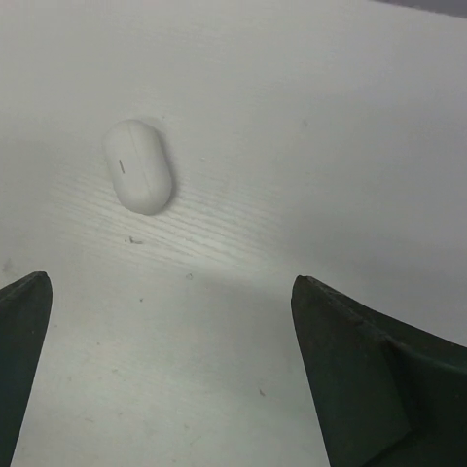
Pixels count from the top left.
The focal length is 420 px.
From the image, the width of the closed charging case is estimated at 4 cm.
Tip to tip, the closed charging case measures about 7 cm.
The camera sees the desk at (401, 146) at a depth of 27 cm.
